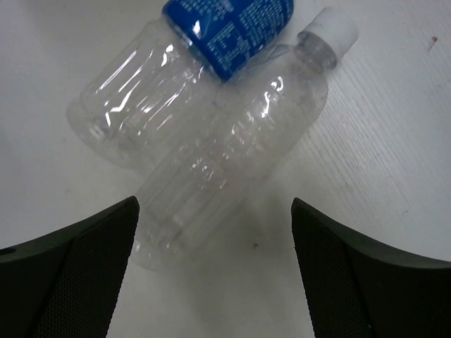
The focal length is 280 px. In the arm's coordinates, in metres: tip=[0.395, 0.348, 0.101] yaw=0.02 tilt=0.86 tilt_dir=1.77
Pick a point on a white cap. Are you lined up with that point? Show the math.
White cap: pixel (334, 32)
Spot straight below the gripper: (238, 188)
Offset right in the image ≈ 0.067 m
Offset up in the image ≈ 0.104 m
Image right, in the arm's axes = (cos(yaw), sin(yaw)) = (cos(0.02), sin(0.02)) = (1.000, 0.020)
Image up, in the arm's axes = (-sin(yaw), cos(yaw)) = (-0.020, 1.000)
Move = offset right × image right + offset up × image up = 0.067 × (1.000, 0.020) + 0.104 × (-0.020, 1.000) = (0.065, 0.105) m
Target = tip + move = (0.395, 0.348) + (0.065, 0.105) = (0.460, 0.453) m
Length of the move = √(0.065² + 0.105²) = 0.123 m
Lined up (within 0.02 m)? 0.123 ≥ 0.02, so no
